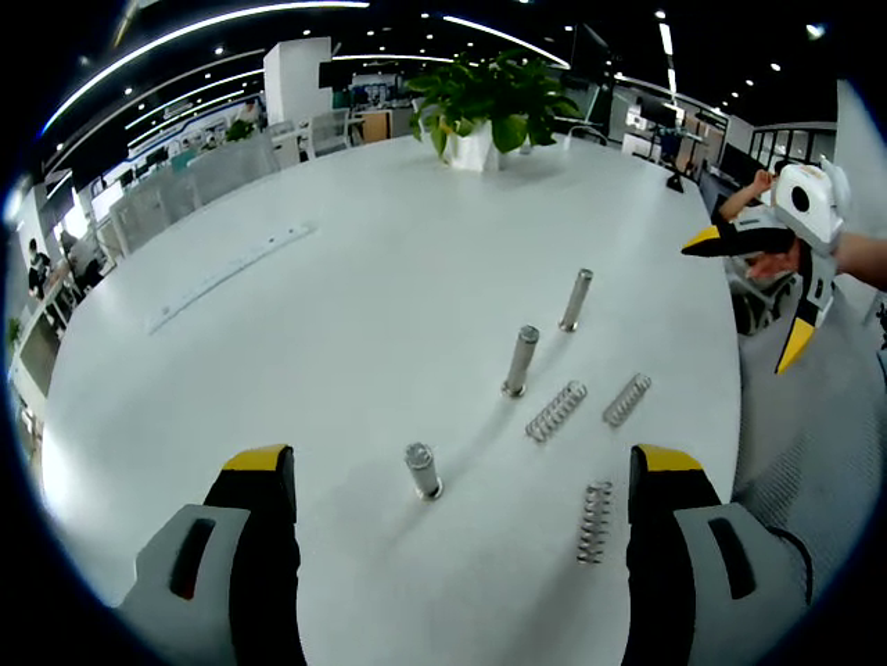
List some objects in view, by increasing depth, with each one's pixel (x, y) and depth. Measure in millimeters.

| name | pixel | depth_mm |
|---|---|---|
| silver metal pin | [419, 458] | 110 |
| metal spring | [595, 522] | 130 |
| metal spring | [555, 414] | 179 |
| metal spring | [624, 404] | 180 |
| silver metal pin | [513, 386] | 192 |
| silver metal pin | [568, 322] | 241 |
| green potted plant | [473, 114] | 462 |
| white chair | [284, 138] | 1972 |
| white chair | [326, 133] | 2290 |

